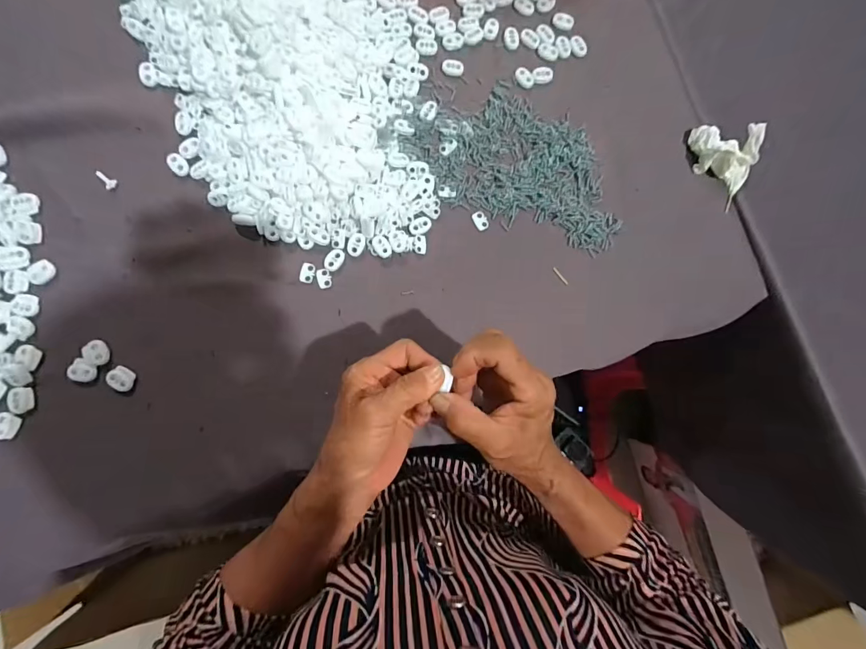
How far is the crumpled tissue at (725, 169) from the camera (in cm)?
42.0
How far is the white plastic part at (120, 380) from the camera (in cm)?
35.7
